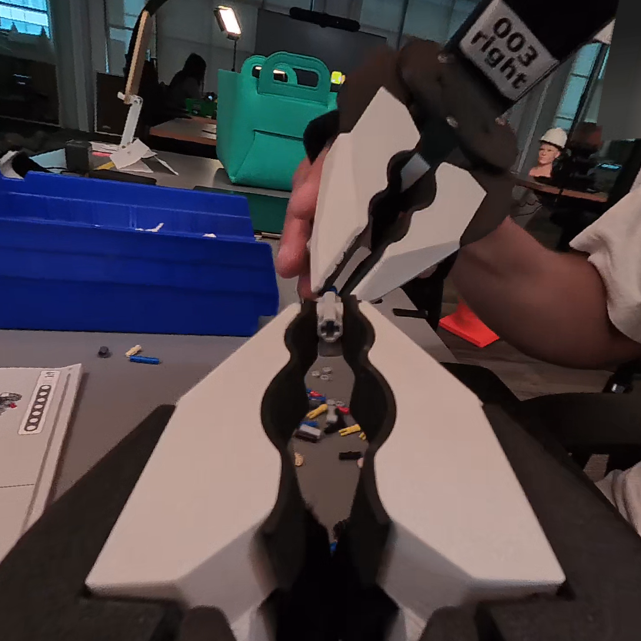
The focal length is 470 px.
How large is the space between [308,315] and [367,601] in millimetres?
165

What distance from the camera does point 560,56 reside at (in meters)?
0.213

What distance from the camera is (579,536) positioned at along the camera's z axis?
0.067m

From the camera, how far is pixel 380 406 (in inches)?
3.86

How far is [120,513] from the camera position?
72mm

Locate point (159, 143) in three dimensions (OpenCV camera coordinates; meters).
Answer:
(-0.875, -0.935, 2.726)

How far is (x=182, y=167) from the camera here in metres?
1.469

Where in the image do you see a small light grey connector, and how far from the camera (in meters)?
(328, 322), 0.130 meters

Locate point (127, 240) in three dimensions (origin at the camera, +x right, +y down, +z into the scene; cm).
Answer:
(-16.2, -6.3, 41.3)

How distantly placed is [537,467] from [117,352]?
0.405 m

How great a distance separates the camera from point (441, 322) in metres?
2.458

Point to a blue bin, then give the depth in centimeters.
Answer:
(87, 252), 41.2 centimeters

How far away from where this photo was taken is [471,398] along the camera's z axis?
0.097 meters

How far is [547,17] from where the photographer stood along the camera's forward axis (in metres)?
0.205
